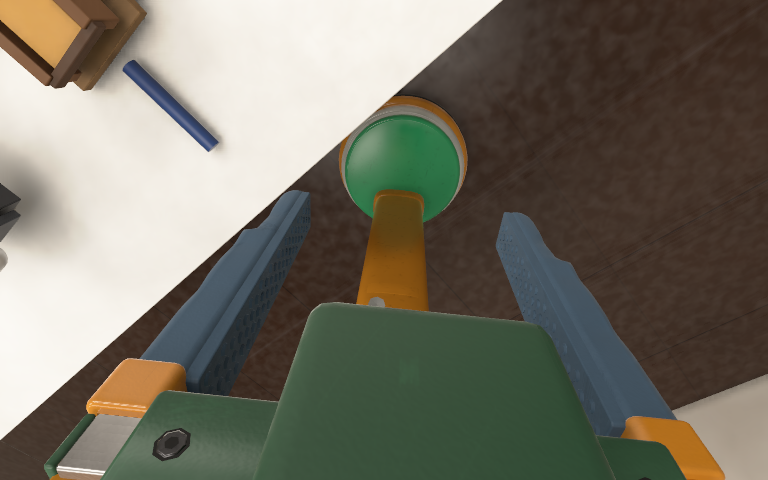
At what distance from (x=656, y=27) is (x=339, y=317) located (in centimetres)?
148.7

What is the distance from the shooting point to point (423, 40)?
1.605 ft

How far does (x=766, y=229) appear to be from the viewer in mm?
1417

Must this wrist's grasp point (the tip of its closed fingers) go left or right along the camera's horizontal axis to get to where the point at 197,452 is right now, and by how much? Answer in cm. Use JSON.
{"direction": "left", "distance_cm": 3.5}

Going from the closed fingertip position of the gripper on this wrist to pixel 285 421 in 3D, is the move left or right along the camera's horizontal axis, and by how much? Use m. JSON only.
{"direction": "left", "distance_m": 0.018}

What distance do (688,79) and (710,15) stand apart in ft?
0.56

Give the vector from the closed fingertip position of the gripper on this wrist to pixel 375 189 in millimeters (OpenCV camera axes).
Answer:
(-35, -148, 1046)

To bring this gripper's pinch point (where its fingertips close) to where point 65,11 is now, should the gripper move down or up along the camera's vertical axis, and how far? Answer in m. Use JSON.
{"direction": "up", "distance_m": 0.234}

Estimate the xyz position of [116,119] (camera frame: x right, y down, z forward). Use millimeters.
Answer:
(-382, -172, 560)

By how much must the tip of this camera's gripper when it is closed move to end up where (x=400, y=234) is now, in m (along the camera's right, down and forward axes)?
(0.032, -0.005, 0.801)

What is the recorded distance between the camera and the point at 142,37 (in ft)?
1.66

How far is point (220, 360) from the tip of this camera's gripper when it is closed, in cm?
10.0

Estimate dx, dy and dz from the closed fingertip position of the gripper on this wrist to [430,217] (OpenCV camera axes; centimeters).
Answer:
(14.0, -6.3, 108.2)

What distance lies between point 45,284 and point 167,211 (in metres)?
0.31

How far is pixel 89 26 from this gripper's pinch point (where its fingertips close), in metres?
0.47

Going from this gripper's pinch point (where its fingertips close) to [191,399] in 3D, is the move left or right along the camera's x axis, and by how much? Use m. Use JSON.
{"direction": "left", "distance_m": 0.039}

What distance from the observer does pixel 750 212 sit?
1.39 meters

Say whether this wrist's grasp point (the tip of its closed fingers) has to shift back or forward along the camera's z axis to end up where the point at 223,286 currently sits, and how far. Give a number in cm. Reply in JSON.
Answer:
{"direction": "back", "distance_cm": 6.6}

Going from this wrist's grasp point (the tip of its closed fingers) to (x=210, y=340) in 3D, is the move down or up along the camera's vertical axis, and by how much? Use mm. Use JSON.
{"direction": "down", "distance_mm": 31}

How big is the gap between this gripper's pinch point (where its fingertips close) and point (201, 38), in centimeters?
48.3
